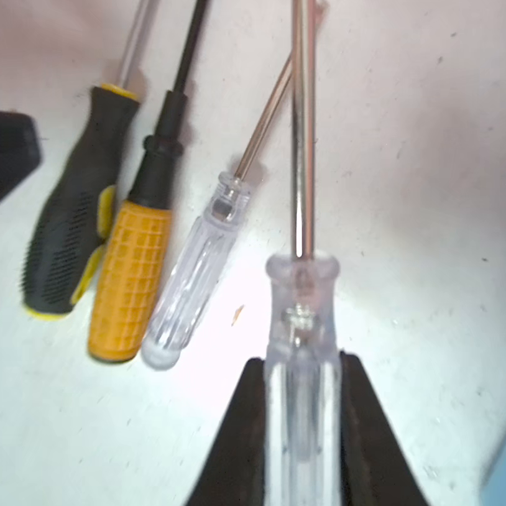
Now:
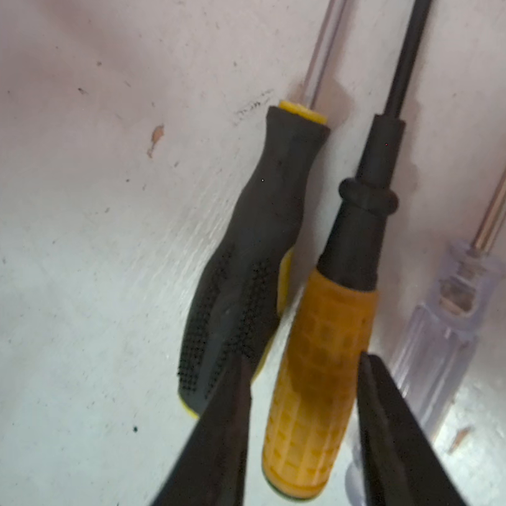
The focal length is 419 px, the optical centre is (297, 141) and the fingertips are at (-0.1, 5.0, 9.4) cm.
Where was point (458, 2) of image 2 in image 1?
[222, 19]
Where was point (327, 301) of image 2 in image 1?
[129, 216]
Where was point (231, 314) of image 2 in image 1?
[60, 230]
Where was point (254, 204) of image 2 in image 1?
[80, 155]
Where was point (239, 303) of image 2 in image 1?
[66, 222]
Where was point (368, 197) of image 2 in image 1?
[162, 145]
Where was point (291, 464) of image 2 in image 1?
[103, 336]
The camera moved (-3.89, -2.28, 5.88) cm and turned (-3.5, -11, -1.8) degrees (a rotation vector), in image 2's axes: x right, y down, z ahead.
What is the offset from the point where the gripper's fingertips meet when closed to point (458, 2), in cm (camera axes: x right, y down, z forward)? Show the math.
Same point in image 1: (222, 19)
Lens distortion: small
Corrected for the turn = (222, 19) rotated by (3.5, 11, 1.8) degrees = (307, -8)
Disparity in x = 307 - 458 = -151 px
Pixels from centre = 307 - 297 = 10 px
Depth = (focal length · move right - pixels from centre · move ahead) / disparity = (419 · (-3.89) - 10 · 5.88) / (-151) = (-1629.91 - 58.8) / (-151) = -1688.71 / (-151) = 11.2 cm
Right of the camera ≈ 4.3 cm
Down from the camera ≈ -3.5 cm
From the fingertips = (right, down, depth) - fingertips = (4.3, -3.5, 11.2) - (-0.1, 5.0, 9.4) = (4.4, -8.5, 1.8) cm
Between the fingers? no
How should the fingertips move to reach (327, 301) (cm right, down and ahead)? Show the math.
Same point in image 1: (129, 216)
Lens distortion: small
Corrected for the turn = (129, 216) rotated by (3.5, 11, 1.8) degrees = (216, 183)
Disparity in y = 183 - 301 = -118 px
Pixels from centre = 183 - 141 = 42 px
Depth = (focal length · move down - pixels from centre · move ahead) / disparity = (419 · (-2.28) - 42 · 5.88) / (-118) = (-955.32 - 246.96) / (-118) = -1202.28 / (-118) = 10.2 cm
Right of the camera ≈ 0.7 cm
Down from the camera ≈ 3.7 cm
From the fingertips = (right, down, depth) - fingertips = (0.7, 3.7, 10.2) - (-0.1, 5.0, 9.4) = (0.8, -1.3, 0.8) cm
Between the fingers? maybe
